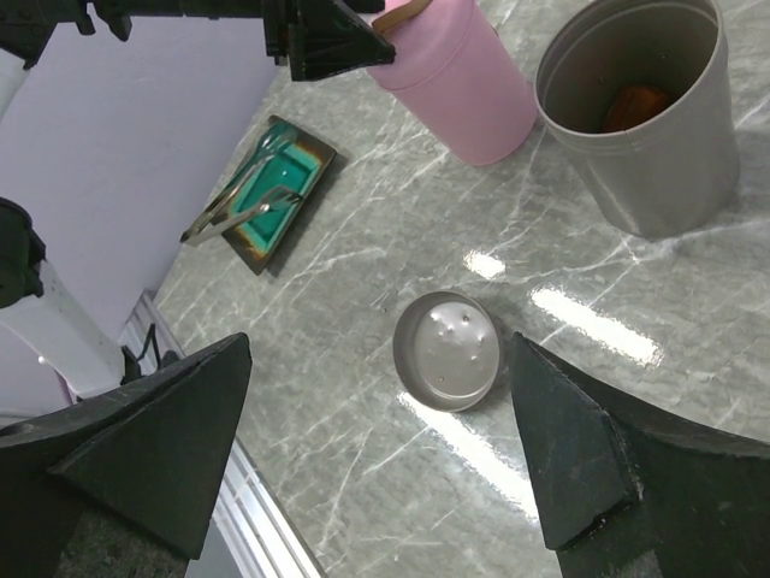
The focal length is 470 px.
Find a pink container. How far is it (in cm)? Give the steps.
Position in the image: (452, 72)
Edge pixels: (417, 116), (506, 51)
Apparent size = √((506 − 417)² + (116 − 51)²) = 110 px
Actual size ≈ 9.6 cm
Distance = focal length × actual size / apparent size = 470 × 9.6 / 110 = 41.0 cm
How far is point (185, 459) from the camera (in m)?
0.10
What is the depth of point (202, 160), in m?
0.87
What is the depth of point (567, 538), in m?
0.10
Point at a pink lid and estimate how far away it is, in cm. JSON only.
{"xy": [426, 41], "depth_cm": 37.6}
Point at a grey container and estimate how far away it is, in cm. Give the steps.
Position in the image: (658, 177)
Edge pixels: (549, 126), (731, 109)
Apparent size = √((731 − 549)² + (126 − 109)²) = 183 px
Actual size ≈ 11.0 cm
Distance = focal length × actual size / apparent size = 470 × 11.0 / 183 = 28.3 cm
